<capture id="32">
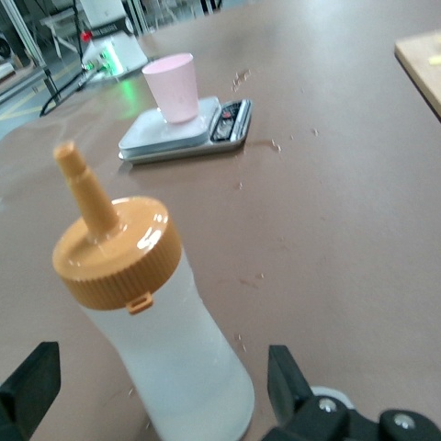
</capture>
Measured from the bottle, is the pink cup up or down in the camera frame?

Up.

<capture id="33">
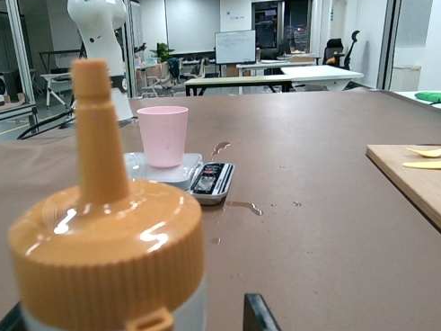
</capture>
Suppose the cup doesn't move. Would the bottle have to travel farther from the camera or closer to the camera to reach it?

Farther.

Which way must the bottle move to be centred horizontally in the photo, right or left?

Right.

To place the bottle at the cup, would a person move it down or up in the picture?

Up.

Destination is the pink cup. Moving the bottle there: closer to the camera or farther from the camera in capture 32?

Farther.

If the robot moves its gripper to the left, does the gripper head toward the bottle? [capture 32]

Yes.

